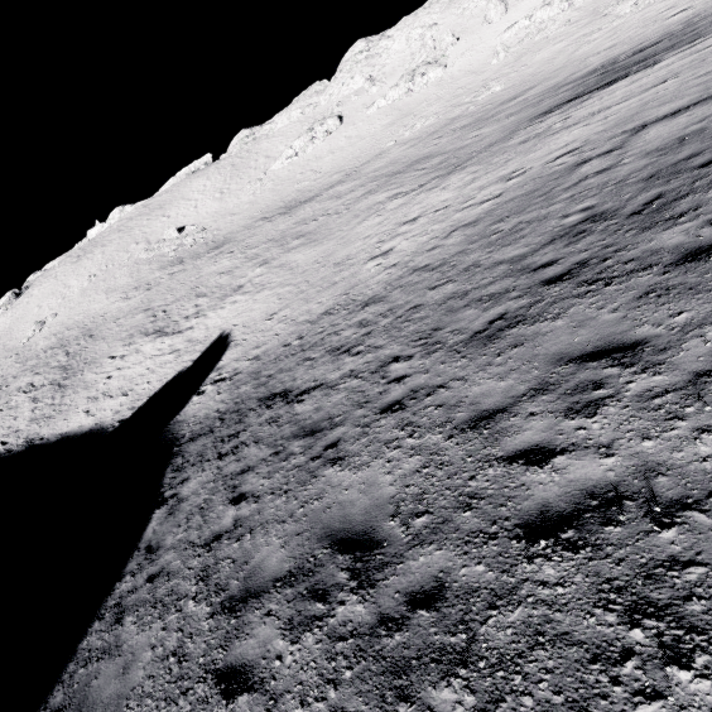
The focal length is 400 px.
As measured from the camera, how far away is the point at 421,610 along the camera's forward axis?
3791 mm

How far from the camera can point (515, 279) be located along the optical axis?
9454 mm

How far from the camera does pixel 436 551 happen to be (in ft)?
14.2

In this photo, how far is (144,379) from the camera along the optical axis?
26214 millimetres

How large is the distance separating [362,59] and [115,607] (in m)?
82.4

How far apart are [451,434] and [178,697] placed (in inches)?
183

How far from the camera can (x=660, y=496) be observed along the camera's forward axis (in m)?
3.55

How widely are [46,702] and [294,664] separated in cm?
487

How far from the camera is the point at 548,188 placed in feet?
45.1

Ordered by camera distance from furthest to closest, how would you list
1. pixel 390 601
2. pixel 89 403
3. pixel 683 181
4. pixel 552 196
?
pixel 89 403 → pixel 552 196 → pixel 683 181 → pixel 390 601

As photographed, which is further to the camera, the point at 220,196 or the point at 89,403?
the point at 220,196

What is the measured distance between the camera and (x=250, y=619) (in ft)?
16.2

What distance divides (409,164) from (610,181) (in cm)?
2791

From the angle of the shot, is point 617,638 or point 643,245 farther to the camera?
point 643,245

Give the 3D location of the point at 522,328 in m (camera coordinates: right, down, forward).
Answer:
(2.95, -0.48, 7.37)

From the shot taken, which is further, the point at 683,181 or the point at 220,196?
the point at 220,196

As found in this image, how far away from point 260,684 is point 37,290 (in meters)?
78.9

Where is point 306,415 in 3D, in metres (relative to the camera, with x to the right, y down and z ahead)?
(-1.28, 1.52, 10.14)

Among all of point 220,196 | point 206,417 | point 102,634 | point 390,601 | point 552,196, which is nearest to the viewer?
point 390,601

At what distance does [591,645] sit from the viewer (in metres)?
2.86

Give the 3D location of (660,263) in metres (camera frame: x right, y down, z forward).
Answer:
(4.84, -1.47, 6.67)

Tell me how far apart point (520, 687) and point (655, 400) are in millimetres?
3189

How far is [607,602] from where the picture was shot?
120 inches
